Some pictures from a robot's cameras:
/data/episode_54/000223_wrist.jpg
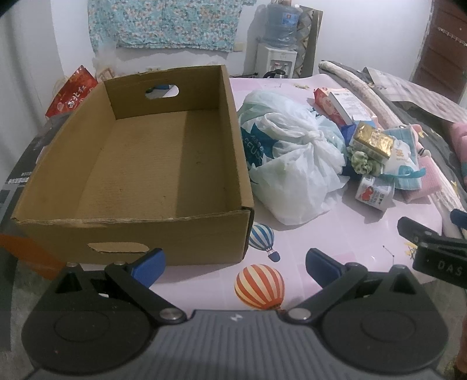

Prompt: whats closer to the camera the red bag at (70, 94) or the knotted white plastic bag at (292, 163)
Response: The knotted white plastic bag.

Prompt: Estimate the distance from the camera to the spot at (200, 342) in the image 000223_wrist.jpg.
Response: About 48 mm.

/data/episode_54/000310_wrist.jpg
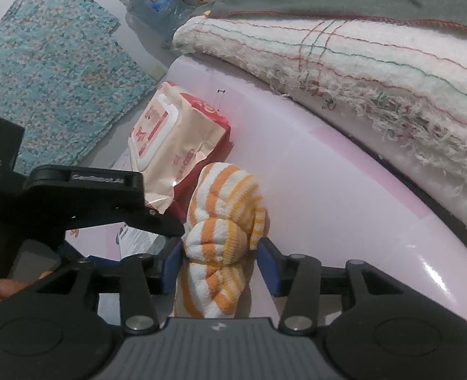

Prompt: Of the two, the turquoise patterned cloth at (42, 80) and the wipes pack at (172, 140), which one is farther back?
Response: The turquoise patterned cloth.

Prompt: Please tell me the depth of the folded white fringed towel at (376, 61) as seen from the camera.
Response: About 139 mm.

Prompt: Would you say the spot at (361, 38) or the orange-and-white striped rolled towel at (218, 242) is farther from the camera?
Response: The spot at (361, 38).

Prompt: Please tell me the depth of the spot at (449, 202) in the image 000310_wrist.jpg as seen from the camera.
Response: About 87 mm.

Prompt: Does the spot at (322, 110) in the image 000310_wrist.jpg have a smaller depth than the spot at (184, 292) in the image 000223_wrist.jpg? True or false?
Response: True.

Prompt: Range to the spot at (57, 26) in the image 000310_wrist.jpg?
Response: About 1143 mm.

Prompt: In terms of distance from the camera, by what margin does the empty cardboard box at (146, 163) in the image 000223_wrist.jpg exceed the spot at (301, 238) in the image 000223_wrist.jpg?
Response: About 74 mm.

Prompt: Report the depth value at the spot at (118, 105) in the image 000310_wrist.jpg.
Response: About 1543 mm.

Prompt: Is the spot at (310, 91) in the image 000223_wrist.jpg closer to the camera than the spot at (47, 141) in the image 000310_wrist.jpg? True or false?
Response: True.

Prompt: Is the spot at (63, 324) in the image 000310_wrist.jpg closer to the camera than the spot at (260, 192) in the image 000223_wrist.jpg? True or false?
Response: True.

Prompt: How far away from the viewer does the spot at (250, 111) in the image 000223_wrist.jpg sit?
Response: About 329 mm.

